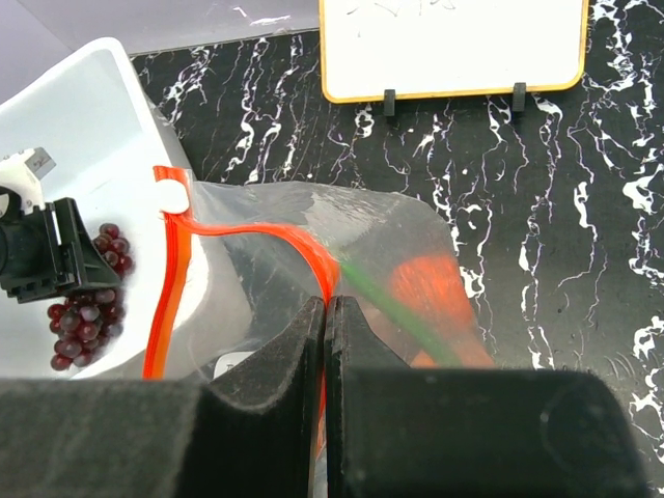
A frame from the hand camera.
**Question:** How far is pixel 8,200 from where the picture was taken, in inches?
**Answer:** Approximately 18.7 in.

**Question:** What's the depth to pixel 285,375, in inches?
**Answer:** Maybe 3.2 in.

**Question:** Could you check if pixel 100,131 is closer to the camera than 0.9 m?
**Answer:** yes

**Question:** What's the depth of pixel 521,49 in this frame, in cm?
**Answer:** 48.1 cm from the camera.

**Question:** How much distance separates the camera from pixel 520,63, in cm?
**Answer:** Estimated at 48.4 cm.

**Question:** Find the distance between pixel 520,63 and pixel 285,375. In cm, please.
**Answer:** I get 50.9 cm.

